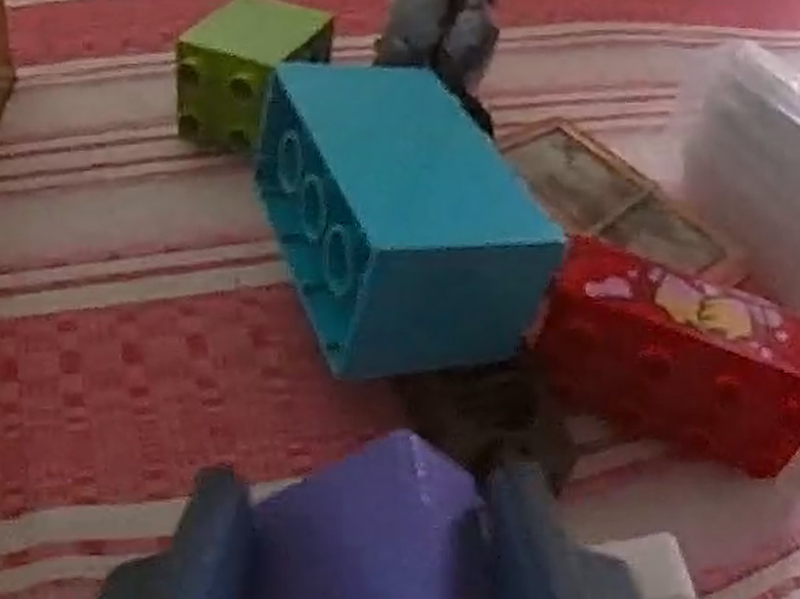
**Question:** Suppose the right side of the image were blacked out. Would the green brick seen at (233, 49) be hidden?
**Answer:** no

**Question:** If this photo were flipped vertically, which side would the green brick seen at (233, 49) be on, right or left?
**Answer:** left

